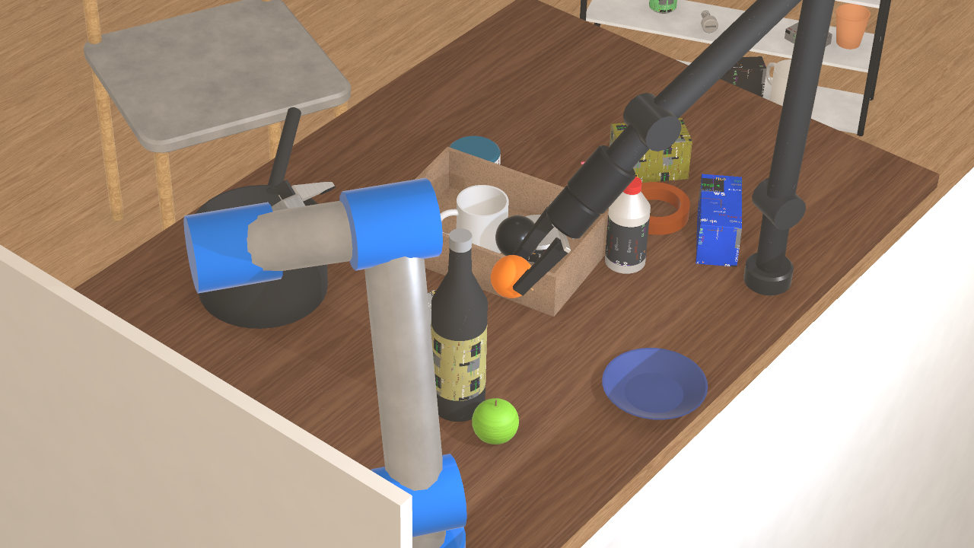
1. For this image, determine the depth of the mug at (x=480, y=213). Answer in cm. Round it. Don't use digits.
three hundred centimetres
2. For this image, determine the depth of the box at (x=719, y=220). Answer in cm. Round it. Don't use digits.
two hundred ninety-two centimetres
3. For this image, determine the depth of the ball at (x=512, y=233). Answer in cm. Round it. Don't use digits.
two hundred eighty-seven centimetres
4. For this image, determine the depth of the bottle at (x=459, y=334). Answer in cm. Round it. Don't use digits.
two hundred fifty-eight centimetres
5. For this image, determine the depth of pixel (x=409, y=452). Answer in cm. Round it. Don't use digits.
two hundred thirty-six centimetres
6. For this image, determine the depth of pixel (x=453, y=279). Answer in cm. Round it. Don't use digits.
two hundred fifty-five centimetres
7. Tell me how far into the scene pixel (x=17, y=126) sits, measured from the camera. Answer in cm. Round it. Don't use digits.
four hundred fifty-one centimetres
8. In terms of depth, which comes first from the camera: pixel (x=790, y=134) or pixel (x=812, y=141)?
pixel (x=790, y=134)
